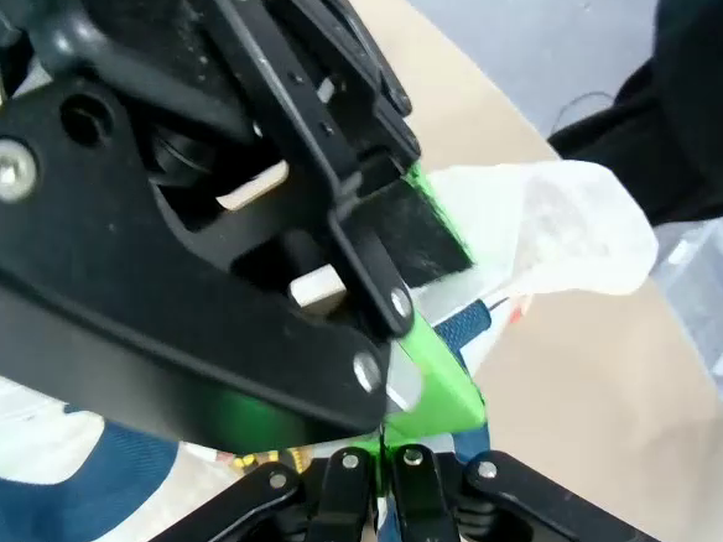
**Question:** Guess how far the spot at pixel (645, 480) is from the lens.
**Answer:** ~32.4 cm

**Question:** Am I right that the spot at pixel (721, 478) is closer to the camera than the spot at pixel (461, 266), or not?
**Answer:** nope

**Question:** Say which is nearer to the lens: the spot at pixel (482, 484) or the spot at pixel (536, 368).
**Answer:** the spot at pixel (482, 484)

